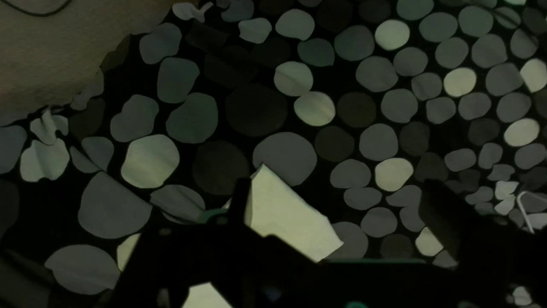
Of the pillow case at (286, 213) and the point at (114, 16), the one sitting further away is the point at (114, 16).
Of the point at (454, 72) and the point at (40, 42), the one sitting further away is the point at (40, 42).
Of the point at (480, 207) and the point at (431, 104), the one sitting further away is the point at (480, 207).
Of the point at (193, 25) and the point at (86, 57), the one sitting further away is the point at (86, 57).
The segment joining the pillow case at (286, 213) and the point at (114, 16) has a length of 91.3 cm.
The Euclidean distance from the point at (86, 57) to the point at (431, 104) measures 102.9 cm.
